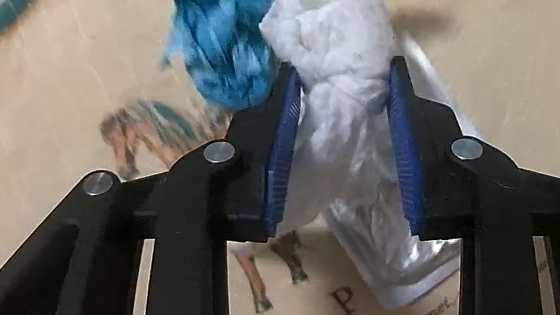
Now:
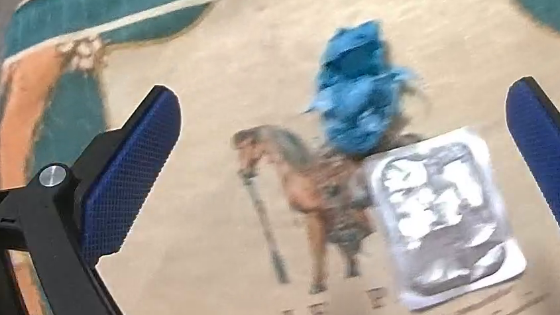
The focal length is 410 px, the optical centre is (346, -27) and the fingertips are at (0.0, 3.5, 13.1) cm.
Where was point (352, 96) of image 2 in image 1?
[214, 28]
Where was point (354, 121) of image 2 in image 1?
[229, 62]
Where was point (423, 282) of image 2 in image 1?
[399, 267]
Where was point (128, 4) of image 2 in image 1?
out of view
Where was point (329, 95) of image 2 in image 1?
[183, 35]
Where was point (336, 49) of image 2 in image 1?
out of view
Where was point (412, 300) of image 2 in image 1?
[392, 296]
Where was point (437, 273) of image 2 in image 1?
[413, 251]
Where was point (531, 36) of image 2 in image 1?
out of view
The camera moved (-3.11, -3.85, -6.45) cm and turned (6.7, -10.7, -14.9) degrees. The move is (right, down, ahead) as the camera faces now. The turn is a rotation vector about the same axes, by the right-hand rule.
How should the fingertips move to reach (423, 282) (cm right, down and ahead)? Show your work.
Same point in image 1: (399, 267)
Lens distortion: too large to triangulate
Depth: about 17.1 cm
Right of the camera: about 4.1 cm
Down from the camera: about 16.6 cm
Offset = (right, down, depth) - fingertips = (4.1, 16.6, 17.1) - (0.0, 3.5, 13.1) = (4.1, 13.1, 4.0) cm
Between the fingers? no
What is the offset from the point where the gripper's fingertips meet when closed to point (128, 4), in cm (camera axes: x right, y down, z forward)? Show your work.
Same point in image 1: out of view, so can't triangulate
Depth: about 27.6 cm
Right of the camera: about -16.4 cm
Down from the camera: about 2.4 cm
Offset = (right, down, depth) - fingertips = (-16.4, 2.4, 27.6) - (0.0, 3.5, 13.1) = (-16.4, -1.1, 14.5) cm
Between the fingers? no
